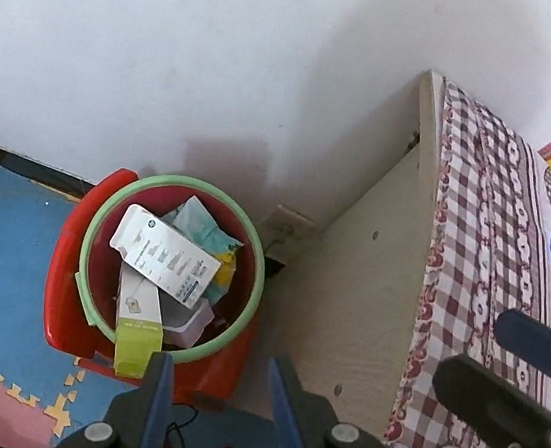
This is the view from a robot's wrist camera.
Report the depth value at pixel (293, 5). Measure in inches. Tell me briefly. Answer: It's about 13.4 in away.
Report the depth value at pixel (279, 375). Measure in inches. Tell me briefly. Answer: It's about 4.0 in away.
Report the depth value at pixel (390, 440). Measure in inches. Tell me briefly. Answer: It's about 6.8 in away.
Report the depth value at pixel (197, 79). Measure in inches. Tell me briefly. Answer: It's about 18.5 in away.
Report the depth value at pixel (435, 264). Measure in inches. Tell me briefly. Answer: It's about 9.1 in away.
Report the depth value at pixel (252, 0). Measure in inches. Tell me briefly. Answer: It's about 13.5 in away.
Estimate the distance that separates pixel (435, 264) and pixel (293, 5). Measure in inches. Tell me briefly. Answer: Somewhere around 11.5 in.
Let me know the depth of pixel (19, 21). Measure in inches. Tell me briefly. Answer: Its depth is about 15.6 in.
